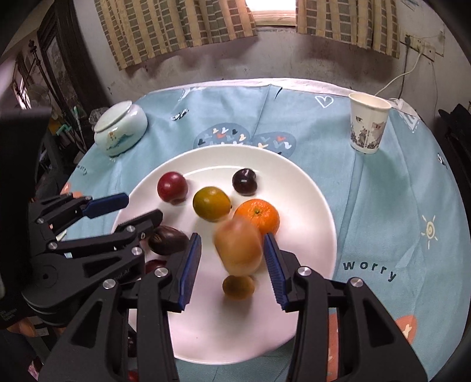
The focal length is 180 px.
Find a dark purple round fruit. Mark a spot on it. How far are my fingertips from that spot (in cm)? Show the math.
Where the fingertips would meet: pixel (234, 241), depth ≈ 12.9 cm
Dark purple round fruit: pixel (244, 183), depth ≈ 20.9 cm
Ahead = object depth - fingertip depth = 20.9 - 12.9 = 8.0 cm
Right of the fingertips ≈ 1.2 cm
Down from the fingertips ≈ -4.6 cm
Distance = sqrt(ahead^2 + right^2 + down^2) = sqrt(8.0^2 + 1.2^2 + (-4.6)^2) = 9.3 cm
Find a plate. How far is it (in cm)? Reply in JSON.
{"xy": [216, 331], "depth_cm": 13.5}
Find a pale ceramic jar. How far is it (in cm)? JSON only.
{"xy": [121, 125], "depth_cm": 30.2}
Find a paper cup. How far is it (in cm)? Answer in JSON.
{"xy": [370, 110], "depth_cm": 17.3}
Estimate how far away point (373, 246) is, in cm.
15.2
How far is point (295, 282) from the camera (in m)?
0.073
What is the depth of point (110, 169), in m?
0.321
